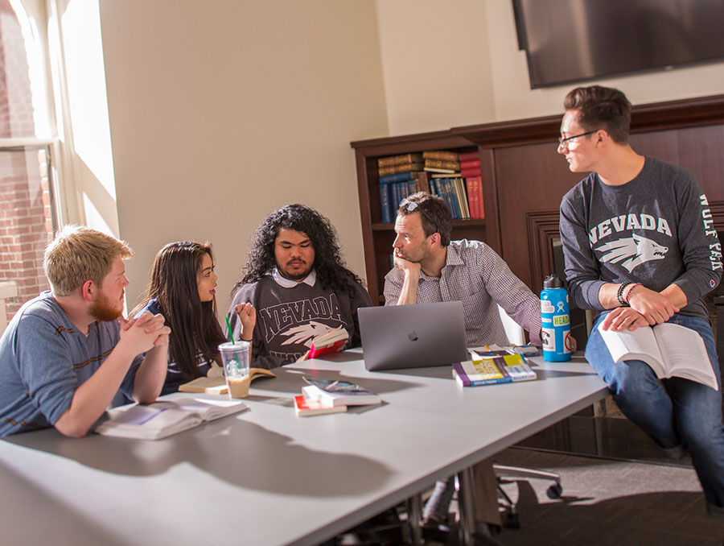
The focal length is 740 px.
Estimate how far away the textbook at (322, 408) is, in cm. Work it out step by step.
Opposite edges: (294, 406), (346, 406)
Real size ≈ 11.7 cm
Apparent size = 346 − 294 = 52 px
Distance = focal length × real size ÷ apparent size = 740 × 11.7 ÷ 52 = 166.5 cm
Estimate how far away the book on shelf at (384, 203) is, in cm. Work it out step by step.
Opposite edges: (384, 183), (387, 222)
Real size ≈ 24.6 cm
Apparent size = √((387 − 384)² + (222 − 183)²) = 39 px
Distance = focal length × real size ÷ apparent size = 740 × 24.6 ÷ 39 = 466.8 cm
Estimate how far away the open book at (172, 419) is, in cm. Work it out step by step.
Opposite edges: (95, 430), (248, 405)
Real size ≈ 34.1 cm
Apparent size = √((248 − 95)² + (430 − 405)²) = 155 px
Distance = focal length × real size ÷ apparent size = 740 × 34.1 ÷ 155 = 162.8 cm
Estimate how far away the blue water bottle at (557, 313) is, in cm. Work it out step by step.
Opposite edges: (553, 275), (559, 362)
Real size ≈ 23.3 cm
Apparent size = √((559 − 553)² + (362 − 275)²) = 87 px
Distance = focal length × real size ÷ apparent size = 740 × 23.3 ÷ 87 = 198.2 cm
